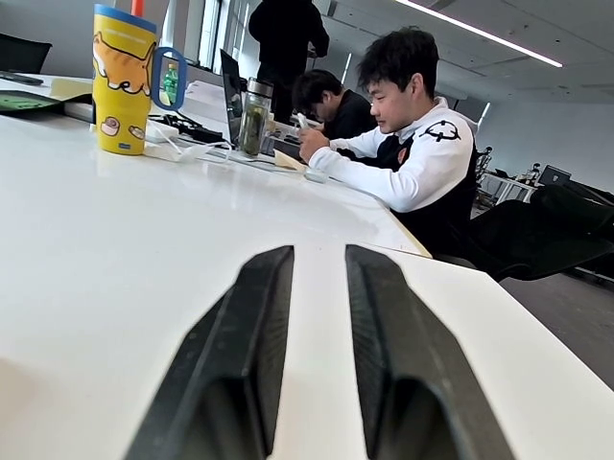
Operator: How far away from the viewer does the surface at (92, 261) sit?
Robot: roughly 22 cm
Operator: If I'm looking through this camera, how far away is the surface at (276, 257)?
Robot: roughly 8 cm
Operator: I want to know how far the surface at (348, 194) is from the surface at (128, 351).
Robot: roughly 62 cm
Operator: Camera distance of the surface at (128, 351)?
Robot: roughly 16 cm
